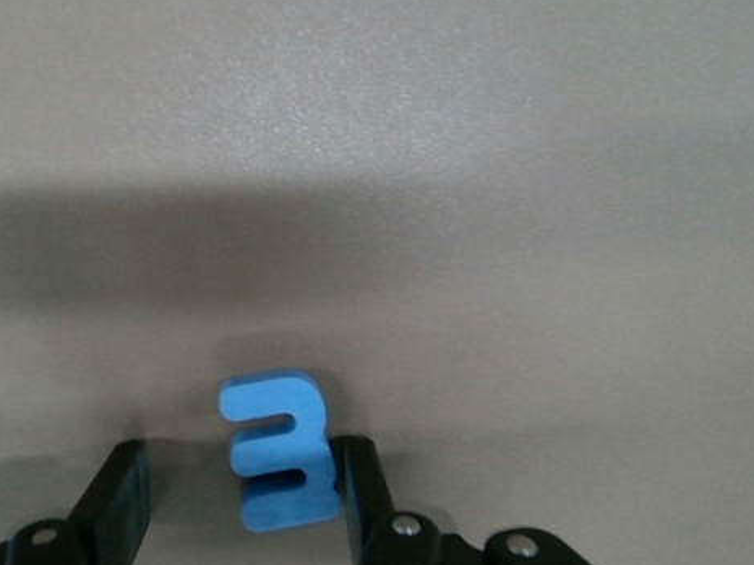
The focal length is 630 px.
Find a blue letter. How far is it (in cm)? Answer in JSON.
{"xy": [279, 450], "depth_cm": 14.4}
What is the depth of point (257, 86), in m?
0.14
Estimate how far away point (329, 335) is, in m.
0.15
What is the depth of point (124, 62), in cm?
14.2
